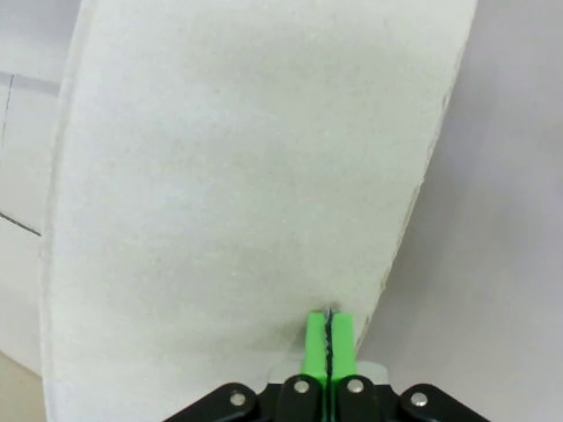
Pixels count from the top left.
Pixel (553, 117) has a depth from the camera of 178 mm.
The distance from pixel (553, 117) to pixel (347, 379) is 172 mm.
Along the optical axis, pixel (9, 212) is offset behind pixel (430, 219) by 40 mm.
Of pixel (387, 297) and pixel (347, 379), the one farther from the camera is pixel (387, 297).
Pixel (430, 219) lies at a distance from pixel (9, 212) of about 264 mm.
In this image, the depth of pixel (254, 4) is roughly 109 mm.
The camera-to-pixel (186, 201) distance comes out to 119 mm.
